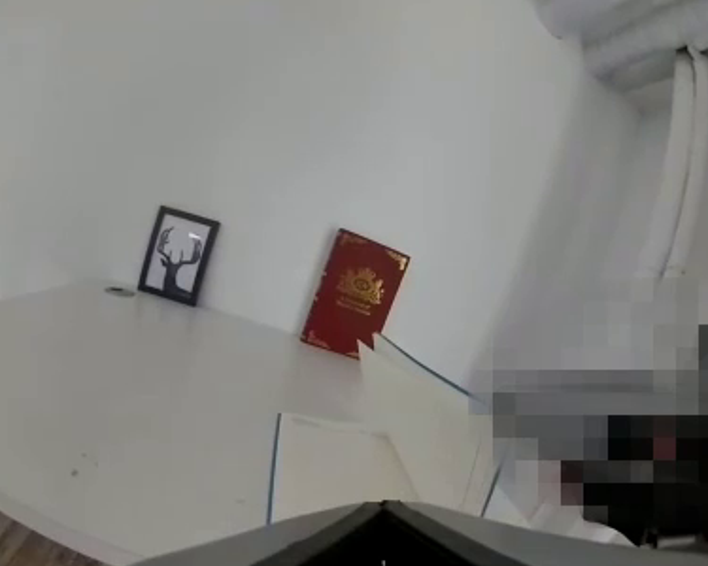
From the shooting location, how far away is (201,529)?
12.8 centimetres

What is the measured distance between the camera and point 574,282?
774 millimetres

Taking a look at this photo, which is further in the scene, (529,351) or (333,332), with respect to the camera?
(529,351)

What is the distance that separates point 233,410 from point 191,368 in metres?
0.106

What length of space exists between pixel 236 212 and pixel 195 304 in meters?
0.230

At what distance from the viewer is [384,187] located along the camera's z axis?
68.5 centimetres

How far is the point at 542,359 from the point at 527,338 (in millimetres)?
107

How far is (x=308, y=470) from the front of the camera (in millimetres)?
224

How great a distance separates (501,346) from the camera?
29.73 inches

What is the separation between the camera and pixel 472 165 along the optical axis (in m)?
0.709

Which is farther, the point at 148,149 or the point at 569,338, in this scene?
the point at 569,338

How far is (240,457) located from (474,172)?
30.87 inches

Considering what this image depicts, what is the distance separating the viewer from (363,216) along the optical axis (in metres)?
0.682

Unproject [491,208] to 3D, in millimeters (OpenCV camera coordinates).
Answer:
(358, -211, 724)

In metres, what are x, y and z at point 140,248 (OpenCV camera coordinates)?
(-0.501, -0.105, 0.614)

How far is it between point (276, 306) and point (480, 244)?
0.541 m

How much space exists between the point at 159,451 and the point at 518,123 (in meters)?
1.005

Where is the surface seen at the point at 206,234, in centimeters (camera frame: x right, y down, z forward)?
(-33.2, -11.9, 63.2)

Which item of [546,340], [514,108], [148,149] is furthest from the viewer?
[546,340]

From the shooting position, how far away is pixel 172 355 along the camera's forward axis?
36.0 cm

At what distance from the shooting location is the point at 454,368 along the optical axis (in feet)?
2.426

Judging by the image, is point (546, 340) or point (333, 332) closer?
point (333, 332)

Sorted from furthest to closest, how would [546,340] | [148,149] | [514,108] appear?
[546,340] > [514,108] > [148,149]
